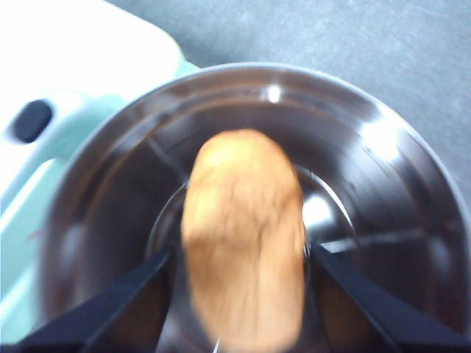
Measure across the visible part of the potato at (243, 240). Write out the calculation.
Real span ~ 4.8 cm
Endpoints: (182, 240), (305, 240)
Apparent span = 305 - 182 = 123 px
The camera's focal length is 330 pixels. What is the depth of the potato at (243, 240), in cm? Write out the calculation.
Distance = focal length * real span / apparent span = 330 * 4.8 / 123 = 12.9 cm
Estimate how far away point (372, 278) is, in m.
0.157
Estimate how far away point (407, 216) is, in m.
0.137
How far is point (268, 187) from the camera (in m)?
0.128
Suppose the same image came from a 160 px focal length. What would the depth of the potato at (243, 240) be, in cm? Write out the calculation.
Distance = focal length * real span / apparent span = 160 * 4.8 / 123 = 6.2 cm
